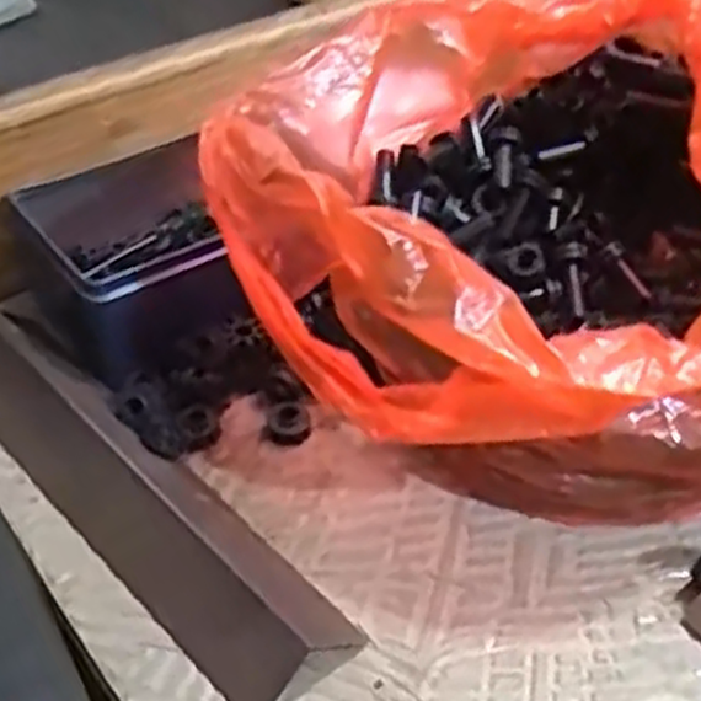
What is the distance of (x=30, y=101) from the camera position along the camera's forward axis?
0.452 metres

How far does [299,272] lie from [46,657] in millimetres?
1124

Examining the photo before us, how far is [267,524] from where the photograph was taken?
39.1 cm

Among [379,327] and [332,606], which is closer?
[332,606]

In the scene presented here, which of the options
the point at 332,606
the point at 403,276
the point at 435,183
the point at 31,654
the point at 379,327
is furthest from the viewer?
the point at 31,654

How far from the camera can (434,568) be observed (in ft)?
1.220

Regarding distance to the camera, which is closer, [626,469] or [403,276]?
[403,276]

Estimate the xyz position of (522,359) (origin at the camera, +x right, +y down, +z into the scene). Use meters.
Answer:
(0.056, 0.003, 0.308)

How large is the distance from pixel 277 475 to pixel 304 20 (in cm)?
26.5

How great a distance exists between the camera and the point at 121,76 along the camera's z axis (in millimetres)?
474

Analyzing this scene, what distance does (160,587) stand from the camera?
35.9 cm

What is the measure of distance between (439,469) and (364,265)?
0.348 ft

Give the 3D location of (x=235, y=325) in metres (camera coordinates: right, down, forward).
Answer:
(-0.053, -0.012, 0.448)

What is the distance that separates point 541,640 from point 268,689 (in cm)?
10.1

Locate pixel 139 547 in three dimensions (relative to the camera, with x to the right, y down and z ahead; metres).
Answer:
(-0.081, 0.076, 0.372)

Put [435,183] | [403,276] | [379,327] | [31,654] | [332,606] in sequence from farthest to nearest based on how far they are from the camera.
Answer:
[31,654] > [435,183] > [379,327] > [332,606] > [403,276]

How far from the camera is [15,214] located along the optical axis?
477 millimetres

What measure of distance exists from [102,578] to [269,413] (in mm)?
102

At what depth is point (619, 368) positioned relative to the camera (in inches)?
12.22

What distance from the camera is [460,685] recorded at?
1.100 ft

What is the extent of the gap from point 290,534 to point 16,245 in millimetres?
218

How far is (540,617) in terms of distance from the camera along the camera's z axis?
0.355 meters

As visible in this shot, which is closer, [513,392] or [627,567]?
[513,392]
